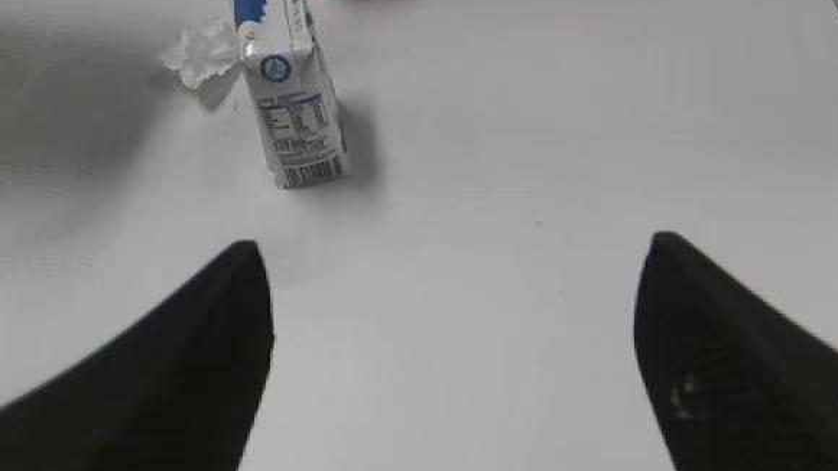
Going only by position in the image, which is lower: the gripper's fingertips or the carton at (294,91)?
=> The gripper's fingertips are lower in the image.
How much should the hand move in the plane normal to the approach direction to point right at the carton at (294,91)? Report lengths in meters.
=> Move the gripper 0.07 m left and 0.04 m down.
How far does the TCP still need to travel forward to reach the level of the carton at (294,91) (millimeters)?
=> About 218 mm along the axis.
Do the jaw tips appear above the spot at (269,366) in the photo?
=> Yes.
